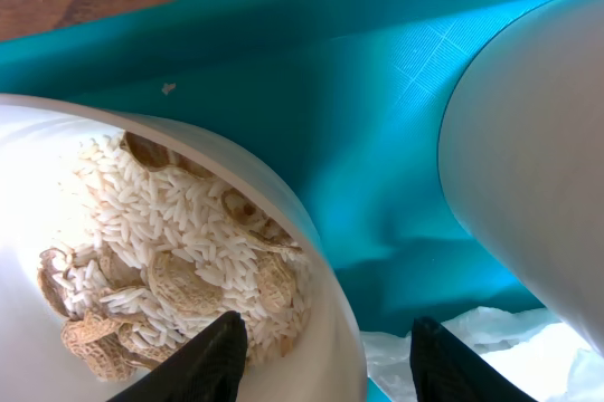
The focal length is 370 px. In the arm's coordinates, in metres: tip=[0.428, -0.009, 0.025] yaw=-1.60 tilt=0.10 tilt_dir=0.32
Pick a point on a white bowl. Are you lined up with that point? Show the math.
White bowl: pixel (13, 166)
Going straight down, the gripper lands at: (329, 274)
Offset right in the picture ~ -0.087 m
Offset up in the picture ~ 0.037 m
Picture right, in the arm's axes = (cos(yaw), sin(yaw)) = (cos(-1.60), sin(-1.60)) = (-0.029, -1.000)
Picture up, in the arm's axes = (-sin(yaw), cos(yaw)) = (1.000, -0.029)
Move = offset right * picture right + offset up * picture up = -0.087 * (-0.029, -1.000) + 0.037 * (1.000, -0.029) = (0.040, 0.086) m
Goal = tip + move = (0.428, -0.009) + (0.040, 0.086) = (0.468, 0.077) m
Length of the move = sqrt(0.040**2 + 0.086**2) = 0.095 m
Lined up (within 0.02 m)? 0.095 >= 0.02, so no
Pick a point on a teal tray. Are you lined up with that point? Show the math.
Teal tray: pixel (318, 78)
Going straight down, the gripper lands at: (329, 274)
Offset right in the picture ~ -0.003 m
Offset up in the picture ~ 0.061 m
Picture right, in the arm's axes = (cos(yaw), sin(yaw)) = (cos(-1.60), sin(-1.60)) = (-0.029, -1.000)
Picture up, in the arm's axes = (-sin(yaw), cos(yaw)) = (1.000, -0.029)
Move = offset right * picture right + offset up * picture up = -0.003 * (-0.029, -1.000) + 0.061 * (1.000, -0.029) = (0.061, 0.001) m
Goal = tip + move = (0.428, -0.009) + (0.061, 0.001) = (0.489, -0.008) m
Length of the move = sqrt(0.061**2 + 0.001**2) = 0.061 m
Lined up (within 0.02 m)? 0.061 >= 0.02, so no
